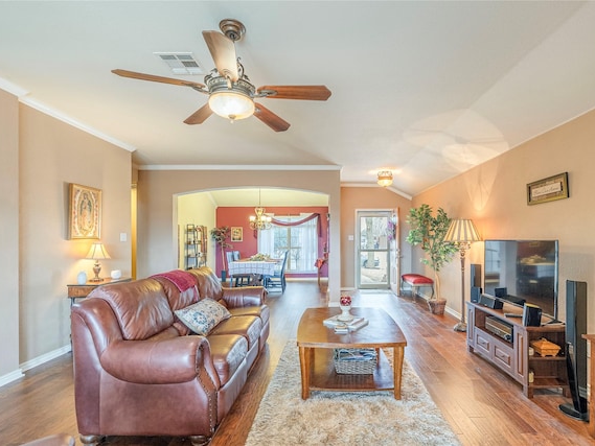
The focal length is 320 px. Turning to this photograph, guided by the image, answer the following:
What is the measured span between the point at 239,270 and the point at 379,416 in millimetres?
5476

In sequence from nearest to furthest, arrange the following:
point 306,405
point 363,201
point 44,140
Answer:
point 306,405 < point 44,140 < point 363,201

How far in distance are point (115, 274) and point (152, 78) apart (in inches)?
115

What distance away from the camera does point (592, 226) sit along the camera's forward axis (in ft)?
8.33

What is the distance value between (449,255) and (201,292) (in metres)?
4.20

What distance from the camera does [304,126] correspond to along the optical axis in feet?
13.2

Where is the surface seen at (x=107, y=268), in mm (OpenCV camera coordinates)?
(-2705, 655, 4656)

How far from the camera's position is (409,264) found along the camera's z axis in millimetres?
7756

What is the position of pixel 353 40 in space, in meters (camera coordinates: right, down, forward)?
(0.39, -1.26, 2.23)

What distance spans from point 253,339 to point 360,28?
2678 millimetres

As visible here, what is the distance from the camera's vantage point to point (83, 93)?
3245mm

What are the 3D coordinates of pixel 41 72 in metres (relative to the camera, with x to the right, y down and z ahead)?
(-2.21, -1.30, 2.84)

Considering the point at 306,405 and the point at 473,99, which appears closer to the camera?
the point at 306,405

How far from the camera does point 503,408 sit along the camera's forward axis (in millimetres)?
2475

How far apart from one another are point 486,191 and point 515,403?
2.66m

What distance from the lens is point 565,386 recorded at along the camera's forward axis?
8.65 ft

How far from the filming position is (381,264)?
8134 millimetres

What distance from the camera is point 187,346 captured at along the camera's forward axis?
201cm

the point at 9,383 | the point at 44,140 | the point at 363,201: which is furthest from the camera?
the point at 363,201

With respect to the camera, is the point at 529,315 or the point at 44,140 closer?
the point at 529,315

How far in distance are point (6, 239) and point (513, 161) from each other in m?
5.22

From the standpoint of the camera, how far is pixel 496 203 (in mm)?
4029

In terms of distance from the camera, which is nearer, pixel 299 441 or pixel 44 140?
pixel 299 441
